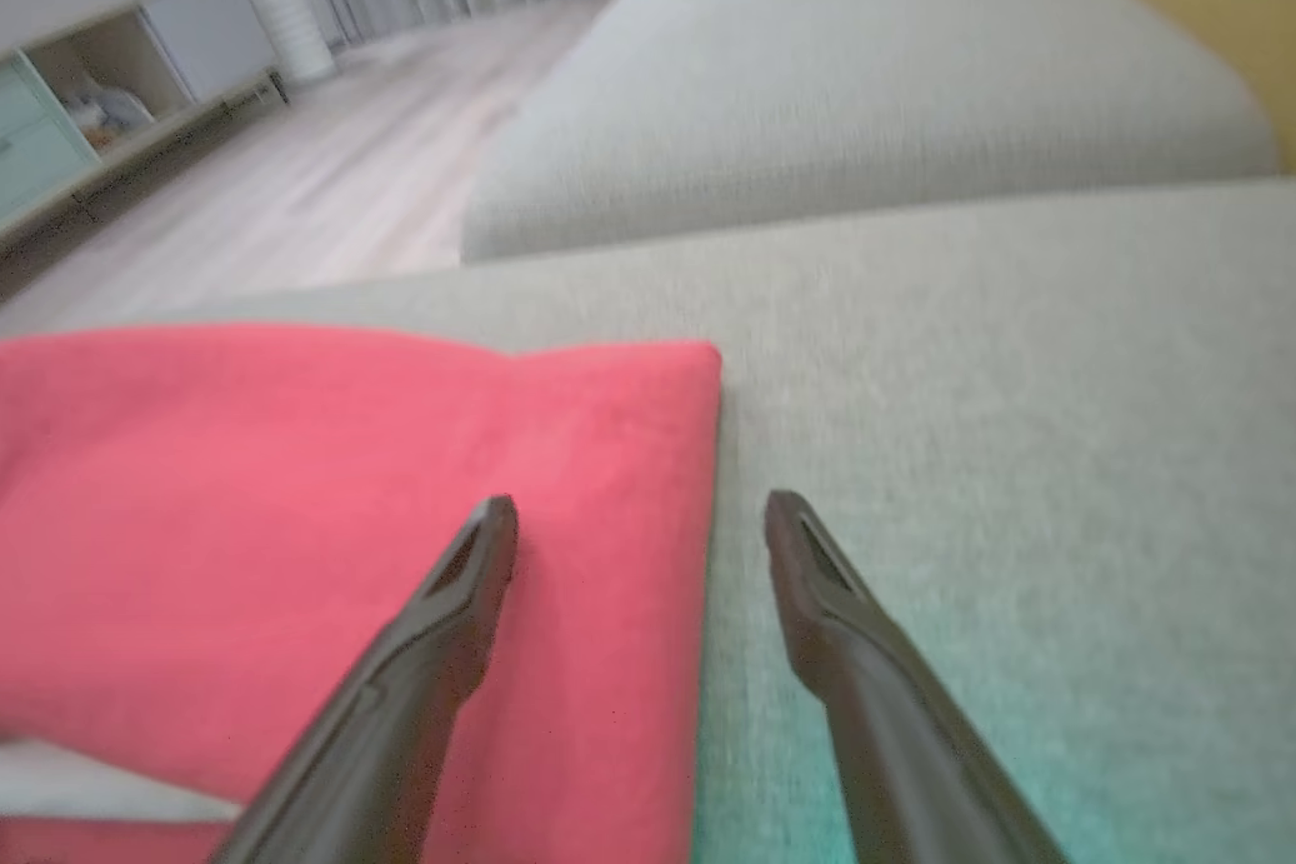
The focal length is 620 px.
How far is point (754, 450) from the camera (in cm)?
15.1
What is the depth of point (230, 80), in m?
2.187
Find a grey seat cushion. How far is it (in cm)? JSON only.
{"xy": [777, 90], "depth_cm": 40.7}
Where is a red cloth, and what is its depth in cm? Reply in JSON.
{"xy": [216, 480], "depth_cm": 13.0}
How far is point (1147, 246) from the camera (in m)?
0.191
